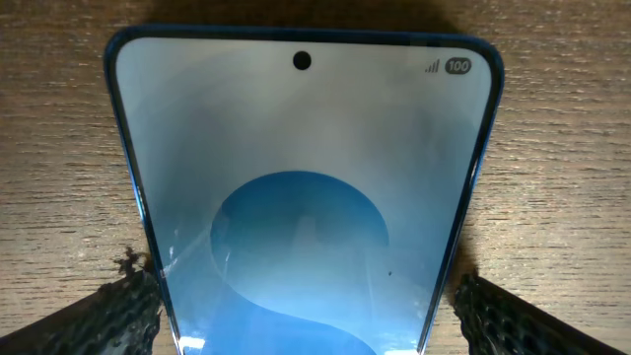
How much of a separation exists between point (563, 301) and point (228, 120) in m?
0.112

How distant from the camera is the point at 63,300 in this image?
0.330ft

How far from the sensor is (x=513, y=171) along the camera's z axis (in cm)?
7.9

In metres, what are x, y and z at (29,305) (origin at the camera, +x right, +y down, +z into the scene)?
(-0.092, 0.041, 0.102)

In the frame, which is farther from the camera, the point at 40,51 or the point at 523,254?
the point at 523,254

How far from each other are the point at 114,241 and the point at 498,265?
0.110 m

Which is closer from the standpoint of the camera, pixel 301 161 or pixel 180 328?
pixel 301 161

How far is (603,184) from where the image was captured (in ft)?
0.263

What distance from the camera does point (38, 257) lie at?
9.3 centimetres

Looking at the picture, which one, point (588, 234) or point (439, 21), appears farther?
point (588, 234)

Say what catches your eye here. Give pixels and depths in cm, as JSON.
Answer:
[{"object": "phone", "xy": [300, 148], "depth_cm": 6.6}]

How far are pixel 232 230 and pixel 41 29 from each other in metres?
0.058

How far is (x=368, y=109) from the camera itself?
6.3cm

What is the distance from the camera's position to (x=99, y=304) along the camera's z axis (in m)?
0.070

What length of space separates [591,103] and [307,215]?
0.226 ft

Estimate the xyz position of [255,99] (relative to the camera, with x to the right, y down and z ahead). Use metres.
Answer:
(-0.012, -0.015, 0.061)

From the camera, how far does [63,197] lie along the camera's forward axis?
3.30 inches

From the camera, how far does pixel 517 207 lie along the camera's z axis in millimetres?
83
